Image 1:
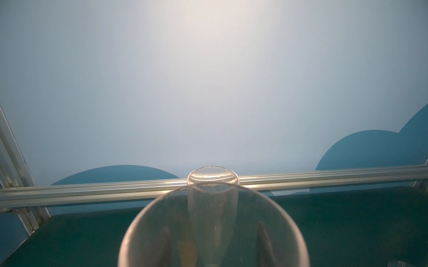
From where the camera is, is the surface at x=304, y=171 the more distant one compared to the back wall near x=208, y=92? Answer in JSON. {"result": true}
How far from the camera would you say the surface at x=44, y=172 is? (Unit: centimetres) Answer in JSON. {"result_cm": 34.3}
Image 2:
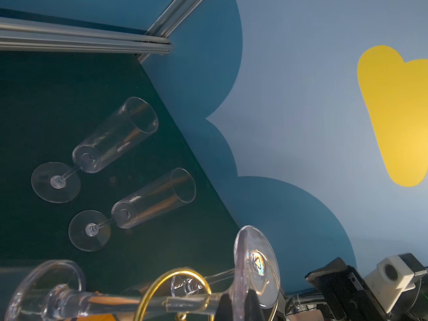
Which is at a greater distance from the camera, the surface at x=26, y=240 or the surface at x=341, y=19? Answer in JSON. {"result": "surface at x=341, y=19"}
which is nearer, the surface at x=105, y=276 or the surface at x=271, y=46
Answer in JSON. {"result": "surface at x=105, y=276"}
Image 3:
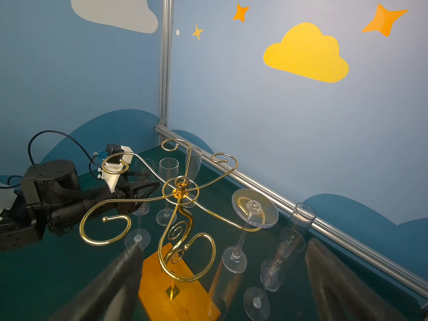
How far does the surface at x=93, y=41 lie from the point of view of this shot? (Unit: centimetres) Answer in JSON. {"result_cm": 62.4}
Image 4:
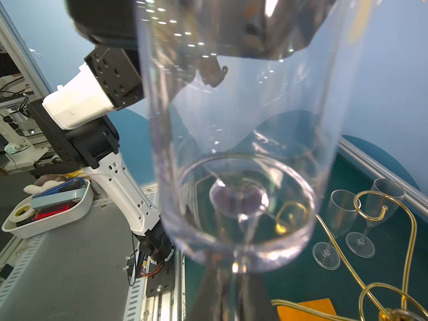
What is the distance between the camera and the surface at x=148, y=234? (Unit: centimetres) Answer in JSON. {"result_cm": 47.3}
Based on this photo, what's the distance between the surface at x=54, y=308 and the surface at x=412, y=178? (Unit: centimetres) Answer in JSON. {"result_cm": 105.9}
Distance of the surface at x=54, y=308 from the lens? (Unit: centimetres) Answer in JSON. {"result_cm": 52.1}
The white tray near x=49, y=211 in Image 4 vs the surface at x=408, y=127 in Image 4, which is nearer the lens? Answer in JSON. {"result": "surface at x=408, y=127 in Image 4"}
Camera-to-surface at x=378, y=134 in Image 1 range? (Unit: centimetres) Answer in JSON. {"result_cm": 42.6}
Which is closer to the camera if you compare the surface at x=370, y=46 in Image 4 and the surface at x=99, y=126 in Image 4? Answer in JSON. {"result": "surface at x=99, y=126 in Image 4"}
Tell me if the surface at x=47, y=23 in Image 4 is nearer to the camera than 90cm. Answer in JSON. {"result": true}
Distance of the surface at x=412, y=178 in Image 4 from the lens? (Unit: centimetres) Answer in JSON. {"result_cm": 51.6}
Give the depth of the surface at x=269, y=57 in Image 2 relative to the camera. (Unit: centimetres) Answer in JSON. {"result_cm": 59.6}
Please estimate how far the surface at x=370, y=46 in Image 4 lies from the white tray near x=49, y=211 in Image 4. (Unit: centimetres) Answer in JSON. {"result_cm": 124.6}
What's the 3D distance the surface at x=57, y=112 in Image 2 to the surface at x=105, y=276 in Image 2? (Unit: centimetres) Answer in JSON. {"result_cm": 30.2}
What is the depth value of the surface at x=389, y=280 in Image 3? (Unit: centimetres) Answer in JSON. {"result_cm": 57.2}
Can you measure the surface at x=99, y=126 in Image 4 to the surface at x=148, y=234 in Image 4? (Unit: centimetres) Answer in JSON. {"result_cm": 26.6}
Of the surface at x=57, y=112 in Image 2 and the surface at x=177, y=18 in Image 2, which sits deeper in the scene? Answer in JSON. {"result": "surface at x=177, y=18 in Image 2"}
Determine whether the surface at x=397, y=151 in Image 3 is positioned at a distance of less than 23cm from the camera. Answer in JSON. {"result": false}
